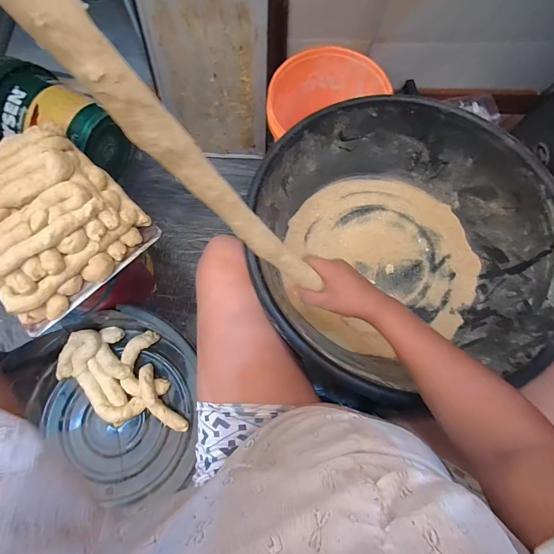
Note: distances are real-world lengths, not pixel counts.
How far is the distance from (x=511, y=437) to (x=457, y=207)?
1.740 ft

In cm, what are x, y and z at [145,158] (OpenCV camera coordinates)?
(-44.1, -39.6, 101.7)

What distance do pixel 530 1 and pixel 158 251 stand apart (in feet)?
4.39

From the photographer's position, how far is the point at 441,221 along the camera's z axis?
69.8cm

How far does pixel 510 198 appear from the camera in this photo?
2.010 feet

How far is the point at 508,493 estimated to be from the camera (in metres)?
0.30

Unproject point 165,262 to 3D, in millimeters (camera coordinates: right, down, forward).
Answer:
(-355, -49, 966)

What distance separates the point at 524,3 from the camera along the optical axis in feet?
3.12

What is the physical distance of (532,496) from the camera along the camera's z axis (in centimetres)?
28.6

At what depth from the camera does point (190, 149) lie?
8.33 inches

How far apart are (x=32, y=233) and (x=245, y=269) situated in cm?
42.3

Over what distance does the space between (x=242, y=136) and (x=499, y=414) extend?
1.00 meters

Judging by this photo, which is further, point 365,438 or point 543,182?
point 543,182

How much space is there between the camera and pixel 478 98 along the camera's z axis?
1.03 metres

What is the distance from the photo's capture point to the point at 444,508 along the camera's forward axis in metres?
0.24

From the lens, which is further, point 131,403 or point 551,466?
point 131,403

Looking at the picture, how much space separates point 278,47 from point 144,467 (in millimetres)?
1215

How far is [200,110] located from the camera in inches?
37.82

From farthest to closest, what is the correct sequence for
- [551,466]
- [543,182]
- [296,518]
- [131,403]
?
[131,403], [543,182], [551,466], [296,518]

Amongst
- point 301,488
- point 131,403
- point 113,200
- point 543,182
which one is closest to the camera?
point 301,488

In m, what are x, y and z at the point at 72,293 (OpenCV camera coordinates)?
(-0.425, 0.033, 0.628)

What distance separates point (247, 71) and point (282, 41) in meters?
0.12

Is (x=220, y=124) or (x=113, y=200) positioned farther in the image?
(x=220, y=124)
